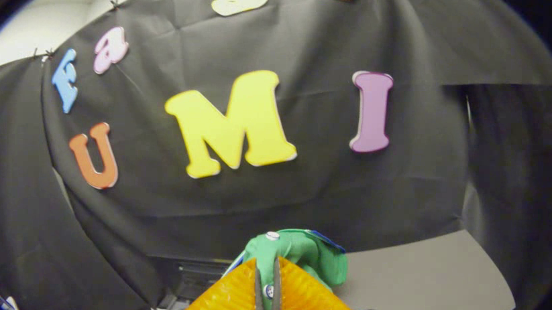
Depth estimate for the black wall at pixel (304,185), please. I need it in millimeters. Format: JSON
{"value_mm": 668}
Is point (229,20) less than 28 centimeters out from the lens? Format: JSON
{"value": false}
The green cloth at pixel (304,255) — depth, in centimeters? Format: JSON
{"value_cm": 14.1}
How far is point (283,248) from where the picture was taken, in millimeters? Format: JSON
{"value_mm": 140}
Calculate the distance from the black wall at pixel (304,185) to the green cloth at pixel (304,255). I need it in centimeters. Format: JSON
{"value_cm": 53.2}
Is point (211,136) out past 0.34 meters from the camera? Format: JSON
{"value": true}
